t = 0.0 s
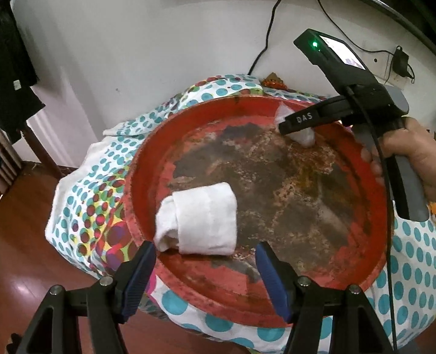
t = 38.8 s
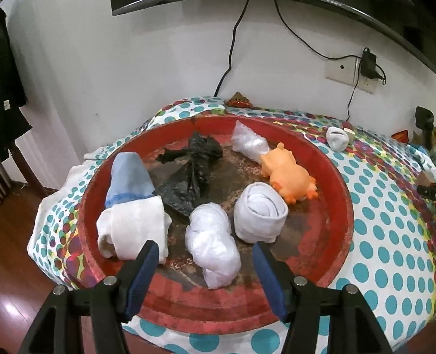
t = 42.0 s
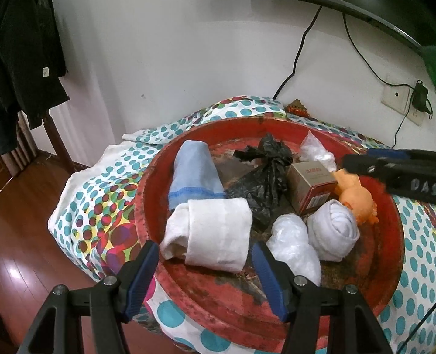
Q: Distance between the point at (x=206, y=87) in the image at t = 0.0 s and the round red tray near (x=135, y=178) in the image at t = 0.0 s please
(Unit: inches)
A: About 10.8 inches
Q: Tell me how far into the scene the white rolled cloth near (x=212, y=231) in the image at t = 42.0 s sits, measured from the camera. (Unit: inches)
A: About 5.1 inches
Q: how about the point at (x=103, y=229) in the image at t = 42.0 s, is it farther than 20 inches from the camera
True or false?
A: False
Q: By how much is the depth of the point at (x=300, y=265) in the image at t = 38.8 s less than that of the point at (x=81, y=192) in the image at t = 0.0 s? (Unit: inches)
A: 7.9 inches
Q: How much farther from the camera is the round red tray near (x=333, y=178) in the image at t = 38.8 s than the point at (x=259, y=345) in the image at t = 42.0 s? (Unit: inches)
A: 5.2 inches
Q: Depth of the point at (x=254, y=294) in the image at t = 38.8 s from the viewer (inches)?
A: About 5.4 inches
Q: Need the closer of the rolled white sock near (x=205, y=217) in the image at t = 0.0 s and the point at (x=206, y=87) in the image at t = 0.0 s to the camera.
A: The rolled white sock near (x=205, y=217) in the image at t = 0.0 s
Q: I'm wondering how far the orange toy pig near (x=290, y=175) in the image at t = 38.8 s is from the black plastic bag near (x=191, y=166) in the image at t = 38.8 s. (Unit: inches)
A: About 4.5 inches
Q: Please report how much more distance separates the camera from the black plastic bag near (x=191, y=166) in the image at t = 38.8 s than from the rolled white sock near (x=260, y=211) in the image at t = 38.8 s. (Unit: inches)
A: About 2.6 inches
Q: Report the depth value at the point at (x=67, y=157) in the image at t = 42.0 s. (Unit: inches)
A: About 28.0 inches
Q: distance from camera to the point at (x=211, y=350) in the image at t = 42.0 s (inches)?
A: About 3.8 inches
